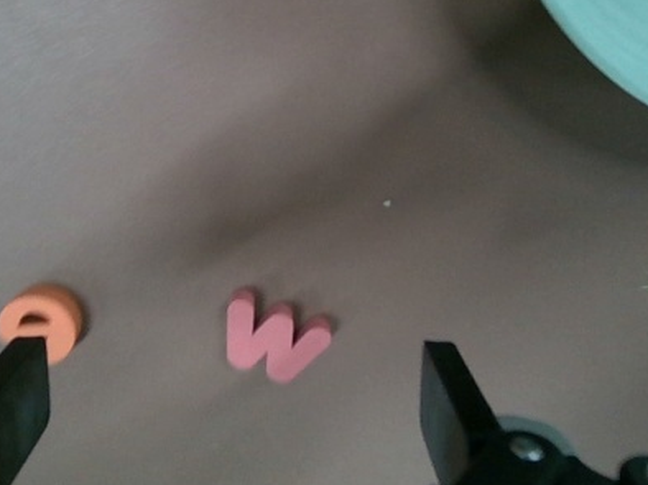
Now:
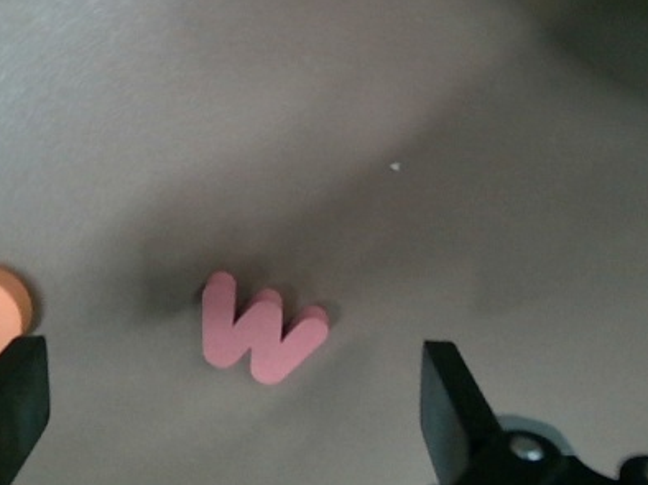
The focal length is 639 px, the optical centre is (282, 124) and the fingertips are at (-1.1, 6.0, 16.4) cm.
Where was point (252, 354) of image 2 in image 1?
[268, 358]
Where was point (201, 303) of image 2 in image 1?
[226, 315]
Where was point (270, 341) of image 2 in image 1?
[283, 347]
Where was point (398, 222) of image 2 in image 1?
[388, 247]
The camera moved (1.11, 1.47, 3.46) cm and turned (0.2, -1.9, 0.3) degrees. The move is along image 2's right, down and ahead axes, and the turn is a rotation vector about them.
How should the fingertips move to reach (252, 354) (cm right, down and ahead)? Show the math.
Same point in image 1: (268, 358)
Lens distortion: small
Without the rotation = (268, 358) rotated by (-0.2, 1.9, -0.3) degrees = (290, 361)
Shift in x = 290 - 252 = 38 px
Pixels from centre = 290 - 282 = 8 px
Depth = (focal length * move right - pixels from centre * move ahead) / shift = (639 * 1.11 - 8 * 3.46) / 38 = (709.29 - 27.68) / 38 = 681.61 / 38 = 17.9 cm
Right of the camera = (x - centre x) * depth / focal length = (252 - 282) * 17.9 / 639 = -0.8 cm
Down from the camera = (y - centre y) * depth / focal length = (354 - 124) * 17.9 / 639 = 6.4 cm
From the fingertips = (right, down, depth) - fingertips = (-0.8, 6.4, 17.9) - (-1.1, 6.0, 16.4) = (0.3, 0.4, 1.5) cm
Would closing now pinch that exact spot? maybe
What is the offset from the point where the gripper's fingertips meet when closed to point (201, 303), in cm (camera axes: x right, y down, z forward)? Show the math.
Same point in image 1: (226, 315)
Lens distortion: small
Without the rotation = (226, 315) rotated by (-0.2, 1.9, -0.3) degrees = (248, 317)
Shift in x = 248 - 201 = 47 px
Pixels from centre = 248 - 282 = -34 px
Depth = (focal length * move right - pixels from centre * move ahead) / shift = (639 * 1.11 - (-34) * 3.46) / 47 = (709.29 - (-117.64)) / 47 = 826.93 / 47 = 17.6 cm
Right of the camera = (x - centre x) * depth / focal length = (201 - 282) * 17.6 / 639 = -2.2 cm
Down from the camera = (y - centre y) * depth / focal length = (303 - 124) * 17.6 / 639 = 4.9 cm
From the fingertips = (right, down, depth) - fingertips = (-2.2, 4.9, 17.6) - (-1.1, 6.0, 16.4) = (-1.1, -1.1, 1.2) cm
Would closing now pinch that exact spot? maybe
